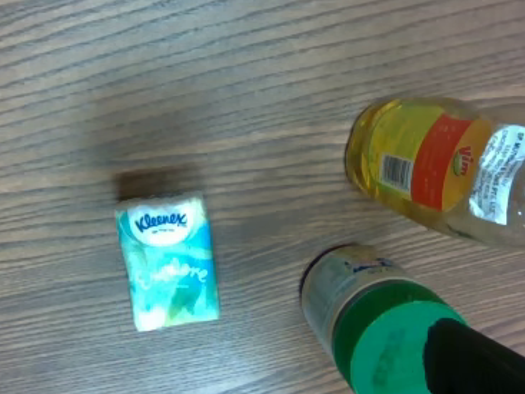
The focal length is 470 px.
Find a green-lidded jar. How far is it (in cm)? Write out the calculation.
Location: (371, 310)
Opposite edges: (342, 376), (412, 280)
Size in the image = sqrt((412 - 342)**2 + (376 - 280)**2) = 119 px
Physical size ~ 6.1 cm
Depth = focal length * physical size / size in the image = 470 * 6.1 / 119 = 24.1 cm
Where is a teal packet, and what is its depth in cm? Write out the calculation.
Location: (165, 228)
Opposite edges: (158, 197), (179, 325)
Size in the image = sqrt((179 - 158)**2 + (325 - 197)**2) = 130 px
Physical size ~ 7.6 cm
Depth = focal length * physical size / size in the image = 470 * 7.6 / 130 = 27.5 cm
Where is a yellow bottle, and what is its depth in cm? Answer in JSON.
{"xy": [498, 174], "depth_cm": 16.9}
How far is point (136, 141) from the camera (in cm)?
27.9
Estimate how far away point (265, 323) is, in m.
0.308
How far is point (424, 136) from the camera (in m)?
0.219
